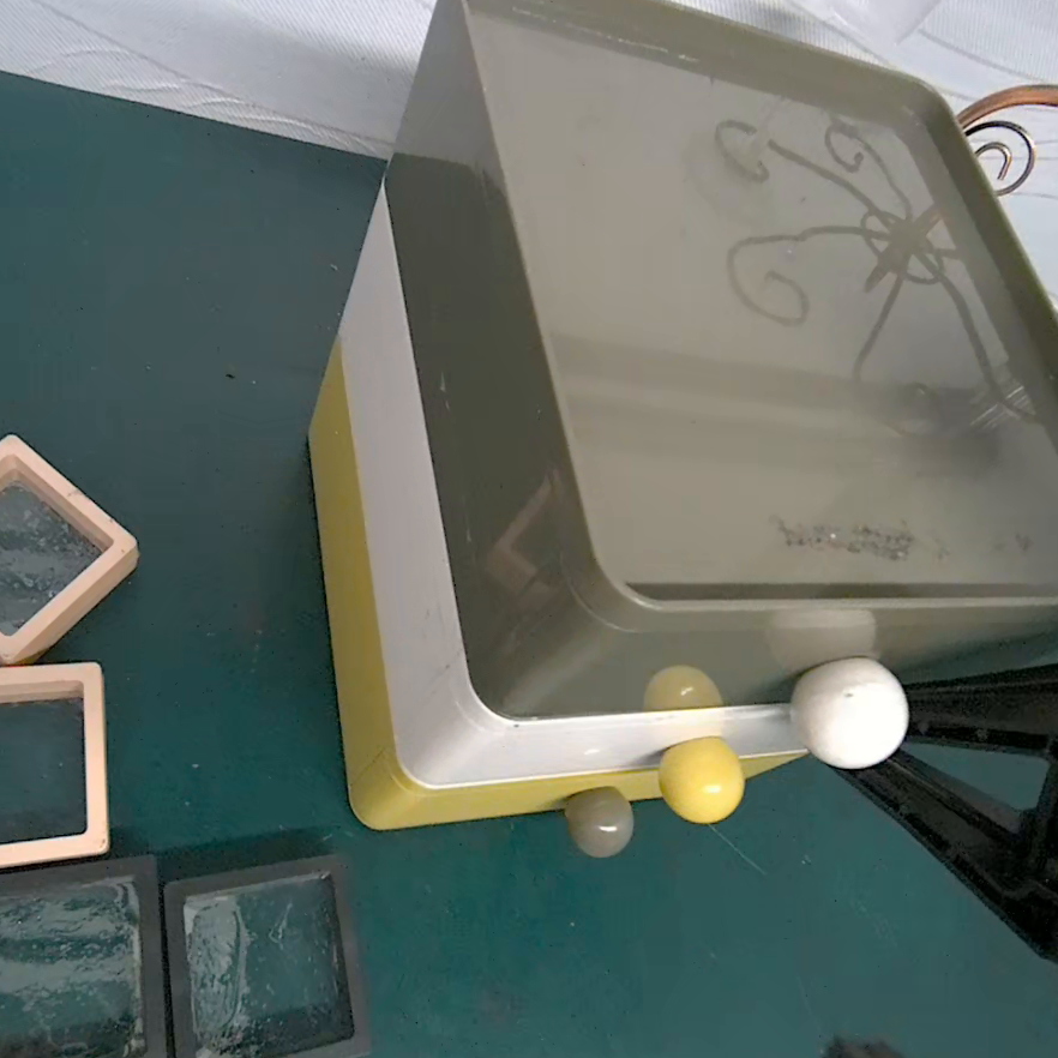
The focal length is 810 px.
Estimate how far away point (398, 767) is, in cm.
28.8
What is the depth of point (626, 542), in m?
0.171
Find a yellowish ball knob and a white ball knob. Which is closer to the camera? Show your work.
Yellowish ball knob: pixel (703, 781), depth ≈ 26.1 cm
White ball knob: pixel (847, 705), depth ≈ 20.6 cm
Depths: 20.6 < 26.1
Closer to the camera: white ball knob
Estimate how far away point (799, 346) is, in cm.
21.7
